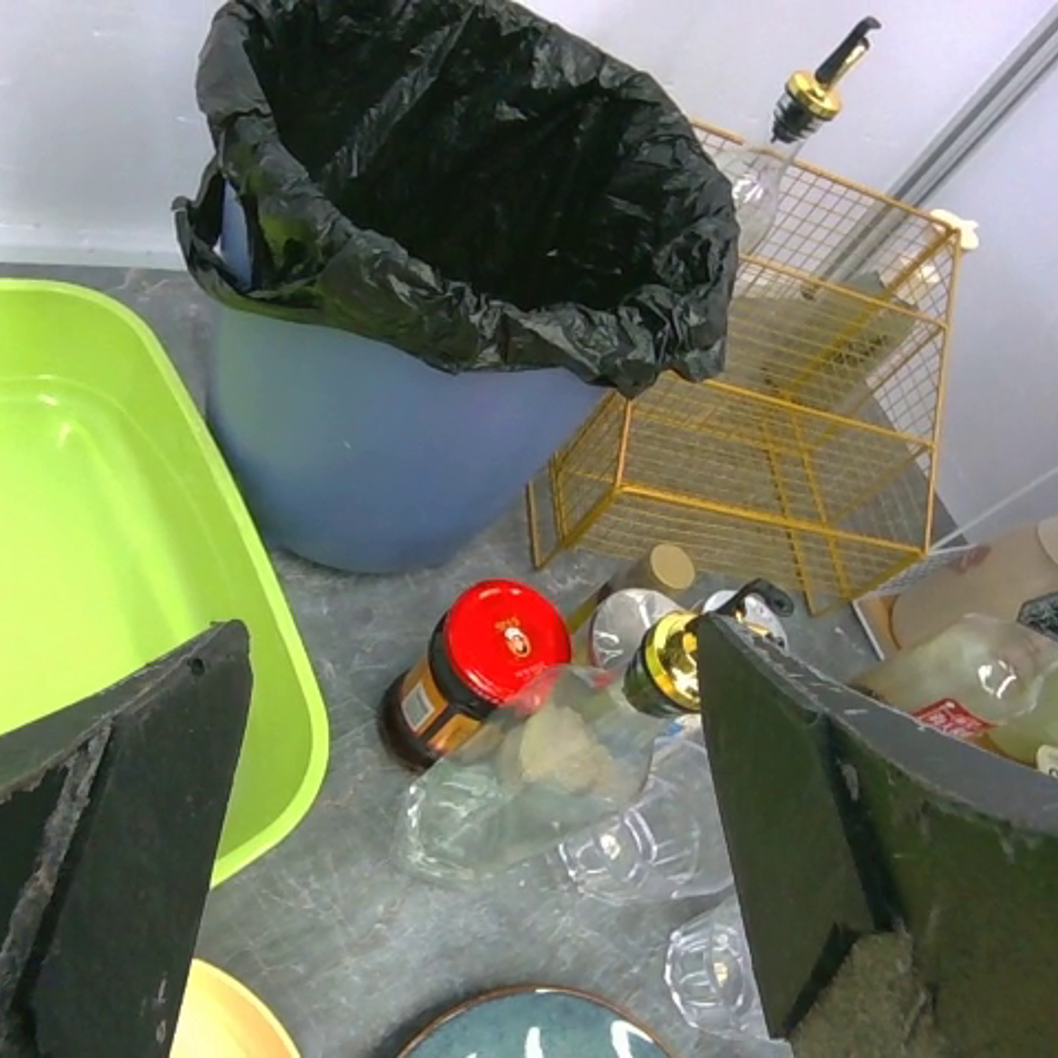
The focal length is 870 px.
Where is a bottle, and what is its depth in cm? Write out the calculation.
Location: (554, 761)
Opposite edges: (524, 692), (597, 823)
Size in the image = sqrt((597 - 524)^2 + (823 - 692)^2) = 150 px
Physical size: about 6.1 cm
Distance from the camera = focal length * physical size / size in the image = 870 * 6.1 / 150 = 35.4 cm
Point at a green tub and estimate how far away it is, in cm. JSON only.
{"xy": [7, 516], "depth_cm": 49.6}
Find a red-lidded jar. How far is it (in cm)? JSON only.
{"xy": [501, 633], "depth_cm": 42.3}
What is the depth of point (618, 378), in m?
0.357
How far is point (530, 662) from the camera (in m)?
0.421
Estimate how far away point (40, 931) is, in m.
0.080
